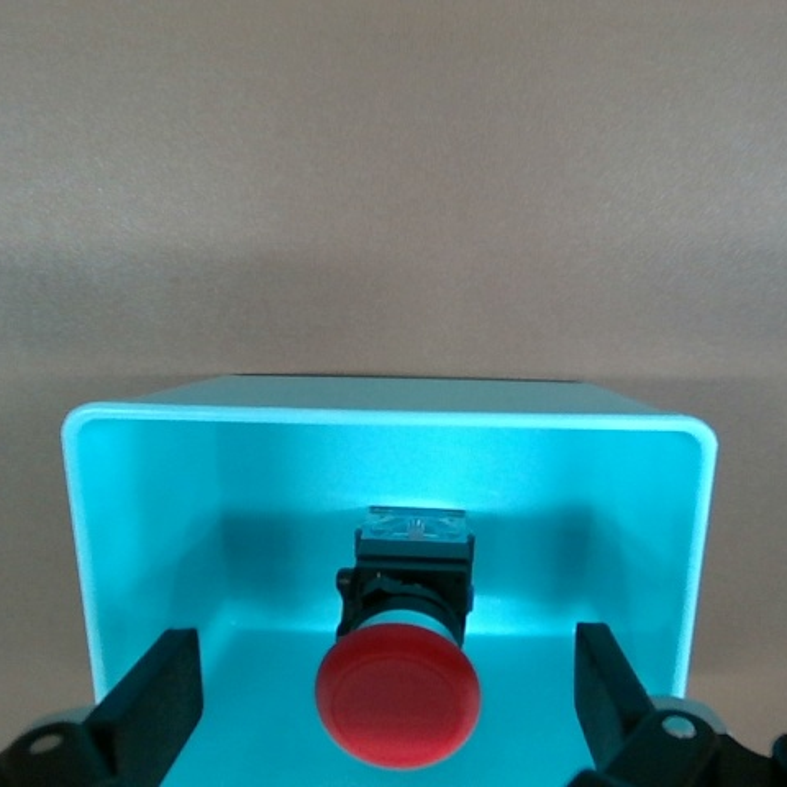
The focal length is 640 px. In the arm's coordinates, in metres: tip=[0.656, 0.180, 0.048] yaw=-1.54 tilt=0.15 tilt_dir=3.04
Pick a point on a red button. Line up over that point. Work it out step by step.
Red button: pixel (397, 696)
Going straight down, the gripper lands at: (391, 640)
Error right in the image ~ 0.004 m
Error up in the image ~ 0.003 m
Image right, in the arm's axes = (cos(yaw), sin(yaw)) = (cos(-1.54), sin(-1.54)) = (0.031, -1.000)
Image up, in the arm's axes = (-sin(yaw), cos(yaw)) = (1.000, 0.031)
Move = error right * image right + error up * image up = 0.004 * (0.031, -1.000) + 0.003 * (1.000, 0.031) = (0.003, -0.004) m
Goal = tip + move = (0.656, 0.180) + (0.003, -0.004) = (0.659, 0.176) m
Length of the move = sqrt(0.003**2 + (-0.004)**2) = 0.005 m
Lined up before the move (within 0.02 m)? 0.005 < 0.02, so yes
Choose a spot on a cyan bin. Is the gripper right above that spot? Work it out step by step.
Cyan bin: pixel (394, 413)
Going straight down, the gripper lands at: (391, 640)
Error right in the image ~ 0.004 m
Error up in the image ~ 0.064 m
Image right, in the arm's axes = (cos(yaw), sin(yaw)) = (cos(-1.54), sin(-1.54)) = (0.031, -1.000)
Image up, in the arm's axes = (-sin(yaw), cos(yaw)) = (1.000, 0.031)
Move = error right * image right + error up * image up = 0.004 * (0.031, -1.000) + 0.064 * (1.000, 0.031) = (0.064, -0.002) m
Goal = tip + move = (0.656, 0.180) + (0.064, -0.002) = (0.720, 0.178) m
Length of the move = sqrt(0.064**2 + (-0.002)**2) = 0.064 m
Lined up (within 0.02 m)? 0.064 >= 0.02, so no
